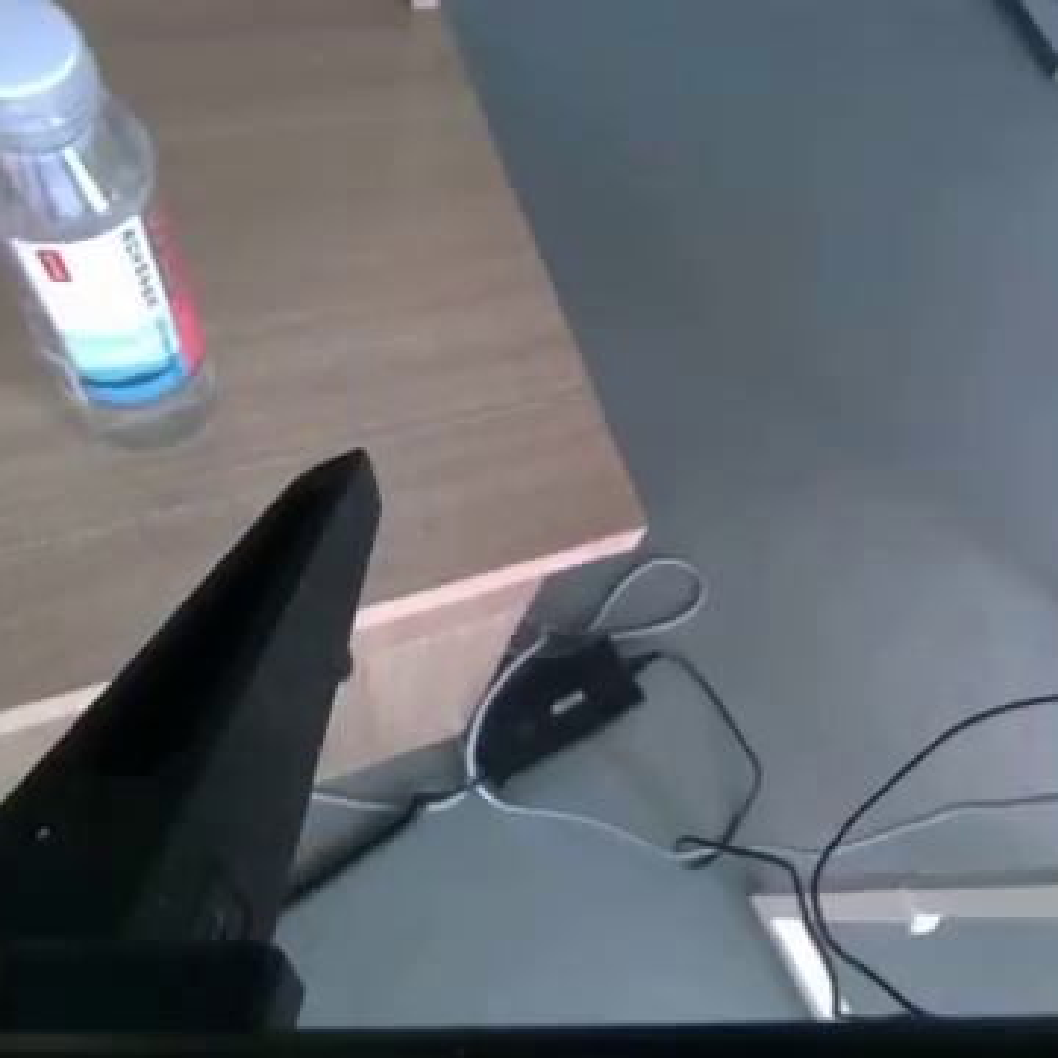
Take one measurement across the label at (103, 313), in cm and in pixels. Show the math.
Real size ≈ 4.5 cm
Edges: (57, 329), (186, 286)
Size in pixels = √((186 - 57)² + (329 - 286)²) = 136 px
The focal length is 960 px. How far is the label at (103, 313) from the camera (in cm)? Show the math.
Distance from the camera = focal length × real size / size in pixels = 960 × 4.5 / 136 = 31.8 cm
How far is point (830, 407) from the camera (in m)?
1.54
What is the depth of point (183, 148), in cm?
47.4
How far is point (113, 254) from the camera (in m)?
0.30
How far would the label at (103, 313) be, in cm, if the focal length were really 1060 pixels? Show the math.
Distance from the camera = focal length × real size / size in pixels = 1060 × 4.5 / 136 = 35.1 cm
